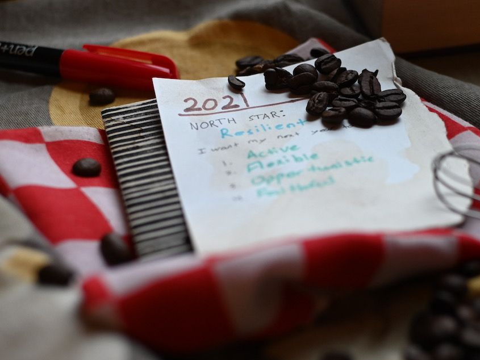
From the camera, how far is the pile of coffee bean at pixel x=327, y=88 (mm)? A rough figure will do. Number only.
Answer:
297
How far is it from the pile of coffee bean at pixel x=327, y=88 over to the handwritten note at pixel x=297, y=162 (mm)? A rough figure will do. Number only.
Answer:
38
